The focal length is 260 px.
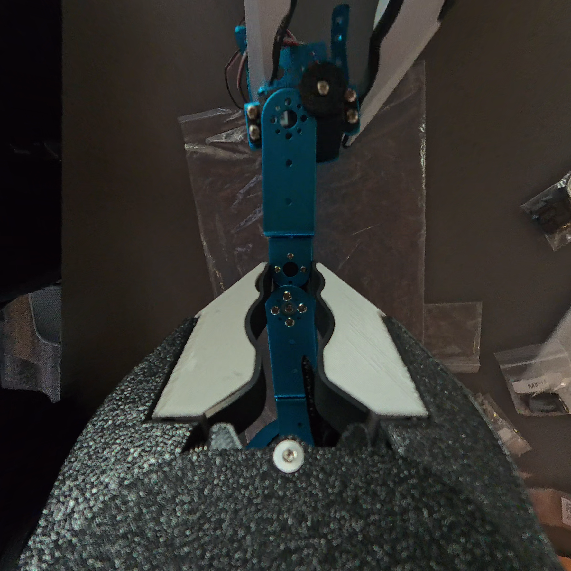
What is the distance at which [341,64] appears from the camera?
144mm

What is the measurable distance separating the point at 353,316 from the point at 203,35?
23.2 cm

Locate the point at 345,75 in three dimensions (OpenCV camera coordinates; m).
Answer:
(0.035, -0.119, 0.149)

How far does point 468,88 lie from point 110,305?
342 millimetres

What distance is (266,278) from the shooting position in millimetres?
125

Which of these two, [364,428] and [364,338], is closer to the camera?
[364,428]

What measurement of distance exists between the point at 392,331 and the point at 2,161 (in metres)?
0.34

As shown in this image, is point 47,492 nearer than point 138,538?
No

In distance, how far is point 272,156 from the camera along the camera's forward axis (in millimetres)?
123

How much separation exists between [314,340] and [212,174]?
0.523 ft

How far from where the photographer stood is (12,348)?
4.583 ft

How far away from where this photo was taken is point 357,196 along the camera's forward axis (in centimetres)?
19.5

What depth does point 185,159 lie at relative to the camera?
0.708ft

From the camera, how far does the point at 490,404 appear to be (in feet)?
0.67

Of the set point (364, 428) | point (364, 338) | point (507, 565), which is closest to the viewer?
point (507, 565)

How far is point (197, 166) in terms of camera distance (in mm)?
215

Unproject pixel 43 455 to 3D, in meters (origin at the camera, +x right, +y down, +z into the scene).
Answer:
(-0.234, 0.166, 0.255)

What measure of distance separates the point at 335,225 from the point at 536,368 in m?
0.18

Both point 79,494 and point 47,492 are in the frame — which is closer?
point 79,494

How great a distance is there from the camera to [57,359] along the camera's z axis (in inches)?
52.42

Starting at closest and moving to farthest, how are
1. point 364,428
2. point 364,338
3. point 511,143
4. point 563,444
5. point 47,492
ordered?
point 364,428 → point 364,338 → point 511,143 → point 563,444 → point 47,492

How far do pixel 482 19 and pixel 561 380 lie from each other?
24.6cm

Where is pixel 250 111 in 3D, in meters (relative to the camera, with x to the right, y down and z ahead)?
(-0.017, -0.087, 0.133)
